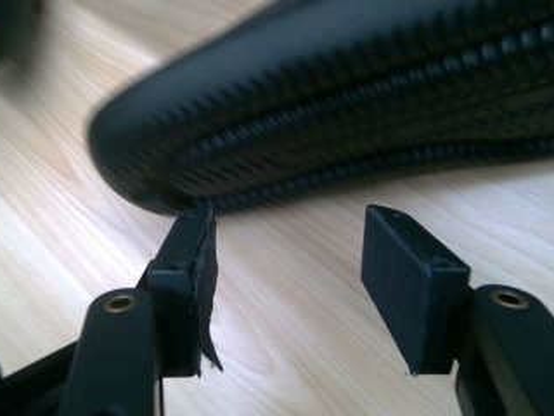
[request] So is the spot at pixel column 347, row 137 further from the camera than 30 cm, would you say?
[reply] no
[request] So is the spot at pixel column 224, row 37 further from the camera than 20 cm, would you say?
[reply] no
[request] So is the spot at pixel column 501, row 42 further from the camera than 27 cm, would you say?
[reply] no
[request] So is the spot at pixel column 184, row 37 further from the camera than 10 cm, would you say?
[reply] yes
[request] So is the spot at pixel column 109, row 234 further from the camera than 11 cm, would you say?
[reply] yes
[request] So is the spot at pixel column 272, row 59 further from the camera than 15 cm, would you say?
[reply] no
